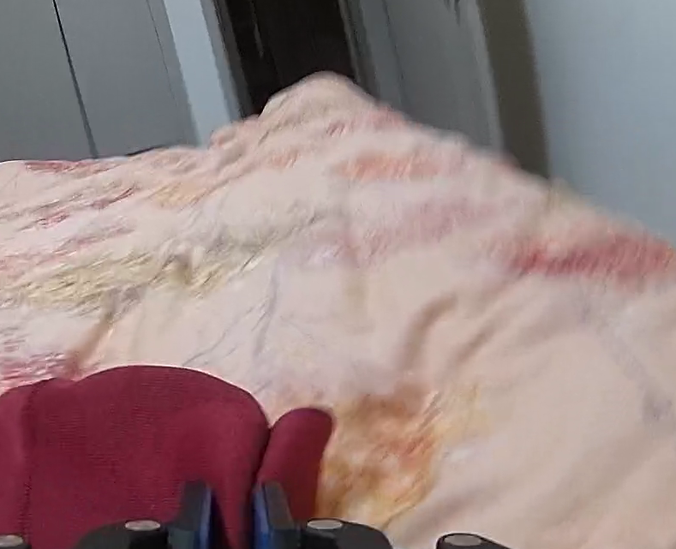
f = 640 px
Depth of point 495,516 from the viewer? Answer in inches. approximately 8 in
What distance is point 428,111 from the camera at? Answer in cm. approximately 280 cm
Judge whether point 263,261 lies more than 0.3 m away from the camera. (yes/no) yes
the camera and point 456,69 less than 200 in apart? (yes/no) yes
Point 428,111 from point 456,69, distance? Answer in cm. approximately 45 cm
